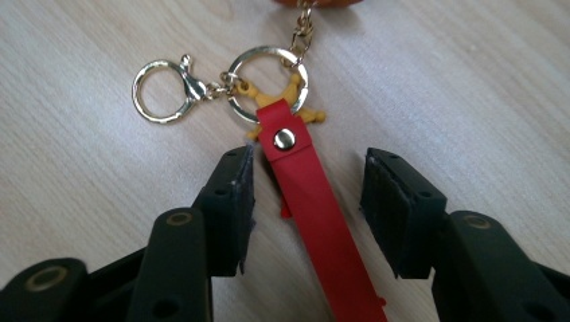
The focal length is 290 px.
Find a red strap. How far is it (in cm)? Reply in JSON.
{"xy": [316, 215], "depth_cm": 9.2}
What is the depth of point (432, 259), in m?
0.07
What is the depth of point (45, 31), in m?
0.11
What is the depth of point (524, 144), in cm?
11.2
